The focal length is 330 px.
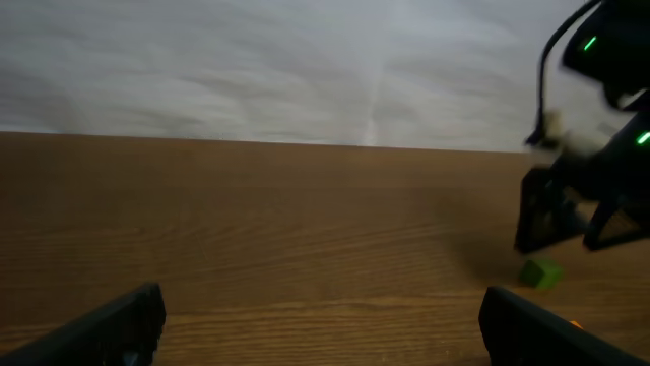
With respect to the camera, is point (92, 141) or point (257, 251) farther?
point (92, 141)

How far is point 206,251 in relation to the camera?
36.1 cm

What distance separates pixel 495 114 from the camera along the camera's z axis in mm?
714

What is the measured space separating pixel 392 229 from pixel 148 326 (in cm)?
38.2

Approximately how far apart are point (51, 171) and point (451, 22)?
69.2 centimetres

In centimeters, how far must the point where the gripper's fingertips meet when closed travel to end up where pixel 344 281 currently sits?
26.2

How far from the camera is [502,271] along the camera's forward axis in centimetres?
39.2

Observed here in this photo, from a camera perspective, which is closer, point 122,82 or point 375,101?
point 122,82

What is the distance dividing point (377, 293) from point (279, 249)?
0.389 feet

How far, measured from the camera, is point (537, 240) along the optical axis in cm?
32.2

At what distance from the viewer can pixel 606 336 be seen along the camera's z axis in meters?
0.324

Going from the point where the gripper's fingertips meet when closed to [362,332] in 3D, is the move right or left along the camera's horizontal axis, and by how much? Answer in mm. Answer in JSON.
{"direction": "right", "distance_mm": 39}

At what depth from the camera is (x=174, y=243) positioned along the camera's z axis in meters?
0.366

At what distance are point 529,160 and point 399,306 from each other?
2.009 feet

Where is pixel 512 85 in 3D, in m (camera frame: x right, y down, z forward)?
(0.409, -0.206, 0.686)

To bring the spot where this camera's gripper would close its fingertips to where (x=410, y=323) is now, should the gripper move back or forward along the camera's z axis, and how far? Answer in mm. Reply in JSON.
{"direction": "forward", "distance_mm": 213}

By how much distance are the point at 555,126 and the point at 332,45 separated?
376 millimetres

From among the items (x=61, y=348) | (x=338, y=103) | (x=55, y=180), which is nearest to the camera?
(x=61, y=348)

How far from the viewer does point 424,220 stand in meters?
0.472

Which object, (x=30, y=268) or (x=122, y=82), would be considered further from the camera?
(x=122, y=82)

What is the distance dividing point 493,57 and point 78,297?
29.51 inches

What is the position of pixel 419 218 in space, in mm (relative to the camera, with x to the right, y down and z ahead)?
(148, 49, 476)

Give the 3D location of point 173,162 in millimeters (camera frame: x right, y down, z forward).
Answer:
(-233, -35, 530)

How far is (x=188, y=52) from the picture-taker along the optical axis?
1.792 ft

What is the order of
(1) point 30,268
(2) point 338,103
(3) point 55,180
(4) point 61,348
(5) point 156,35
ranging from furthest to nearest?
(2) point 338,103 > (5) point 156,35 > (3) point 55,180 > (1) point 30,268 > (4) point 61,348

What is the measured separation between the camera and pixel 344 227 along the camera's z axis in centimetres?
43.2

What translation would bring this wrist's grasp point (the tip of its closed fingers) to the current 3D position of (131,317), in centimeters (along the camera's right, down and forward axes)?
(-4.9, -0.1, -1.2)
